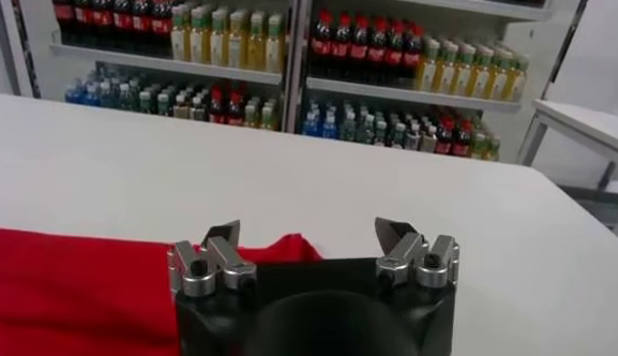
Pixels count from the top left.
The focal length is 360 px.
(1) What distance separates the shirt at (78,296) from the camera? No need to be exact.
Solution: 30 centimetres
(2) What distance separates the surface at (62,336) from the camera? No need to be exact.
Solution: 27 centimetres
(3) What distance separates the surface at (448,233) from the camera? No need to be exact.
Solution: 44 centimetres
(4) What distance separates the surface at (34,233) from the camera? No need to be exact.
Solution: 35 centimetres
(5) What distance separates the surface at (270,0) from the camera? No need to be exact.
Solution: 156 centimetres
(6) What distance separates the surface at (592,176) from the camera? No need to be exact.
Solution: 220 centimetres
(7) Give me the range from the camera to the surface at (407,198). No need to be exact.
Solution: 50 centimetres
